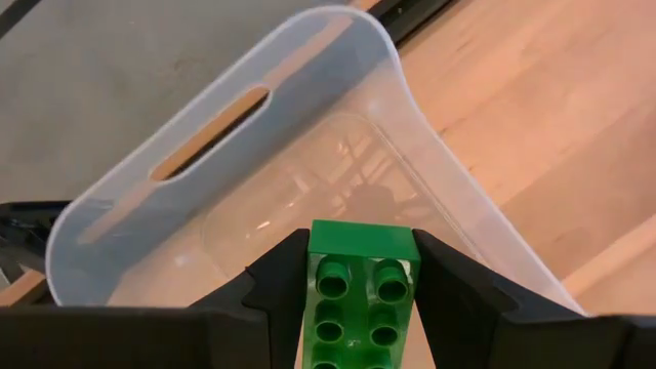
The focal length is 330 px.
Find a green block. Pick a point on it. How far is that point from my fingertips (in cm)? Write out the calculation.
Where the fingertips would meet: at (362, 245), depth ≈ 11.0 cm
Green block: at (363, 255), depth ≈ 8.6 cm
Ahead = object depth - fingertip depth = 8.6 - 11.0 = -2.4 cm
Right of the fingertips ≈ -0.2 cm
Down from the fingertips ≈ -0.1 cm
Distance = √(ahead² + right² + down²) = √((-2.4)² + (-0.2)² + (-0.1)²) = 2.4 cm
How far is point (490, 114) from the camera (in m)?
0.18
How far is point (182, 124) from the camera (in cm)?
19.2
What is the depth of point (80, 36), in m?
0.94
